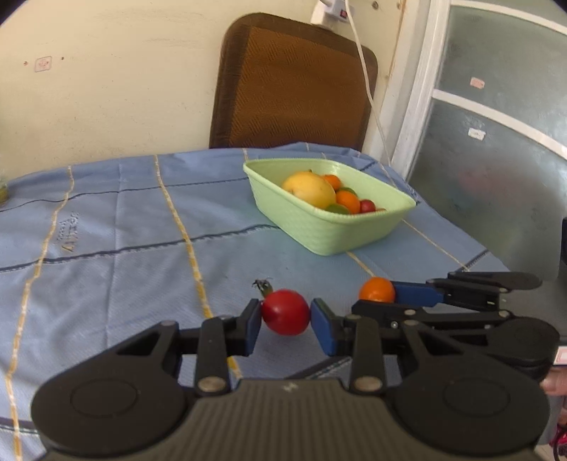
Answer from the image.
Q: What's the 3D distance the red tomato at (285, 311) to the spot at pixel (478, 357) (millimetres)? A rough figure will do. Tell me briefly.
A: Around 105 millimetres.
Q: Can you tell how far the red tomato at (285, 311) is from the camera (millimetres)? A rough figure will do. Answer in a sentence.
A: I'd say 146 millimetres.
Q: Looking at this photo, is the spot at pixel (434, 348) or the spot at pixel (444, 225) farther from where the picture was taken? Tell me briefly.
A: the spot at pixel (444, 225)
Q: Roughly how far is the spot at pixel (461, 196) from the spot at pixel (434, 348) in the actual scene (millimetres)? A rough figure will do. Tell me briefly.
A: About 568 millimetres apart.
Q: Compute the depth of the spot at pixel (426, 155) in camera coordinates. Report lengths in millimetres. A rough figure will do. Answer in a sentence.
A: It's roughly 563 millimetres from the lens.
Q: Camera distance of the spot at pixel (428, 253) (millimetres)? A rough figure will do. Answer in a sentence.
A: It's roughly 316 millimetres from the lens.
